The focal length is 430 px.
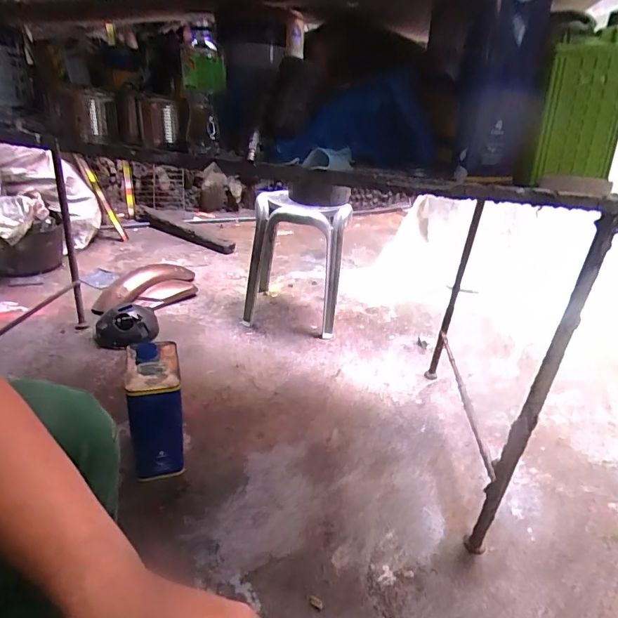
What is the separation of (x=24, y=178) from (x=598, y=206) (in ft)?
6.31

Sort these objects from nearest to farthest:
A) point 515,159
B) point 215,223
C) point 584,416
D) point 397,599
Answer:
point 515,159
point 397,599
point 584,416
point 215,223

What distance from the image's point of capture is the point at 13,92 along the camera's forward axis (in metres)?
0.74

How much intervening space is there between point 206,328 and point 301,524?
79.3cm

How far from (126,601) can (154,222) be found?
215.8 cm

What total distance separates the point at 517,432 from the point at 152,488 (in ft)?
2.31

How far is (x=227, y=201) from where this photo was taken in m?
2.29

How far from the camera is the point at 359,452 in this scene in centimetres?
101.4

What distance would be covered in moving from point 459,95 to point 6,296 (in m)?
1.59

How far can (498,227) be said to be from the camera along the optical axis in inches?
58.27

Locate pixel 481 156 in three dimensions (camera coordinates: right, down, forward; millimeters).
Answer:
(249, -220, 625)

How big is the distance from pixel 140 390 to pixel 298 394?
45.8 cm

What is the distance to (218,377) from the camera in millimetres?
1218

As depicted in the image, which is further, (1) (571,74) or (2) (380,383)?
(2) (380,383)

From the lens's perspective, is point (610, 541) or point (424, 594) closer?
point (424, 594)

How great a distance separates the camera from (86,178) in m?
1.98

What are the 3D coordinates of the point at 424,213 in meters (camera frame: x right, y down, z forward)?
(0.519, -0.431, 1.950)

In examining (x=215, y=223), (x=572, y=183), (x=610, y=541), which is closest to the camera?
(x=572, y=183)

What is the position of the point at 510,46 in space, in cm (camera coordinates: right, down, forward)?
(31.0, -40.4, 66.8)

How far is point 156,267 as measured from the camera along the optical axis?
5.467ft

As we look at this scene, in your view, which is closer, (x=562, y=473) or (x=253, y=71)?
(x=253, y=71)

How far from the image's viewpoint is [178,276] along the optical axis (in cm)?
167.8

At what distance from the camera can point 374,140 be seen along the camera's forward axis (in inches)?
32.54
